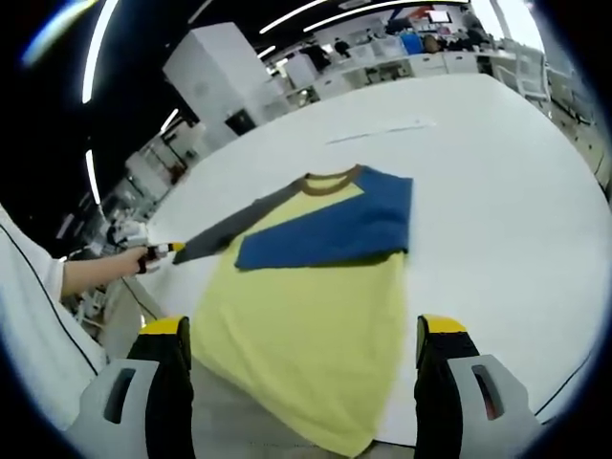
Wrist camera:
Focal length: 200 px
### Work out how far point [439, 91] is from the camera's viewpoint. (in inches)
18.3 in.

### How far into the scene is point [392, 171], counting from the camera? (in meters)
0.330 m.

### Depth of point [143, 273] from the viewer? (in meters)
0.442 m.

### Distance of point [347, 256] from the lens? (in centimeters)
25.8 cm.

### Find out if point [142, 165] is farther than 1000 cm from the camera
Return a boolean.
False

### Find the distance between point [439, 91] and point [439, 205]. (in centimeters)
58.7 cm.

